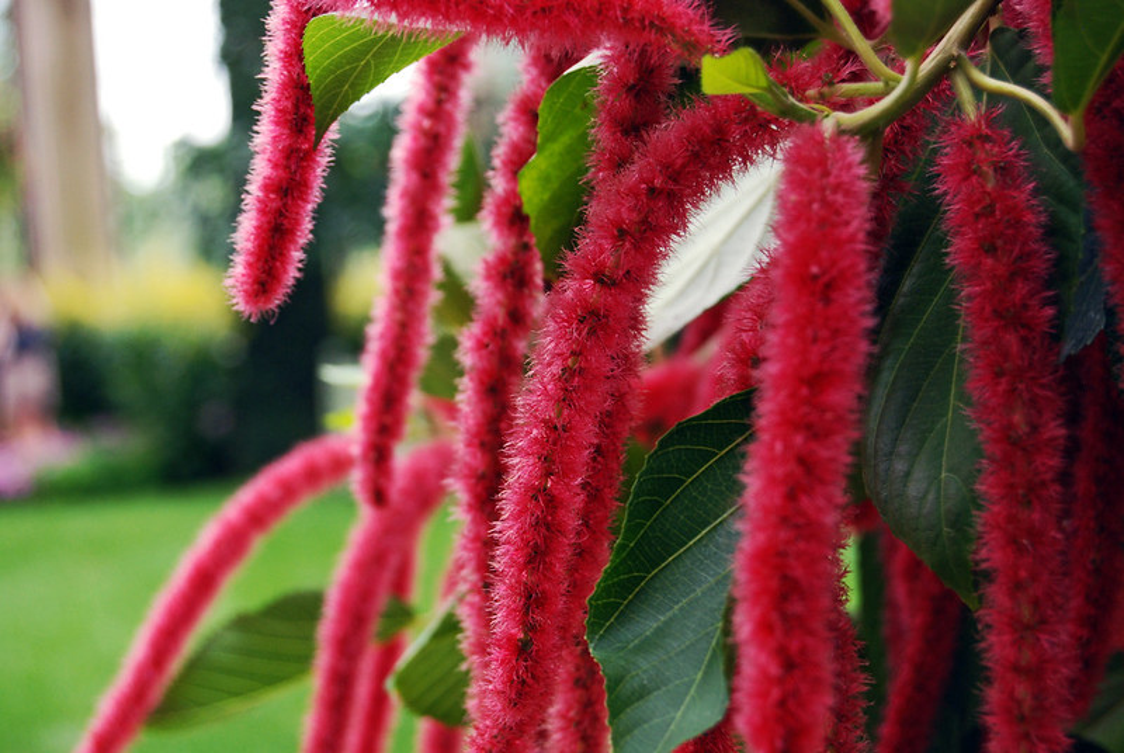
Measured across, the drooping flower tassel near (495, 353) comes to 2.2 cm.
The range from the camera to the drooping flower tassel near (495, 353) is 55.8 cm.
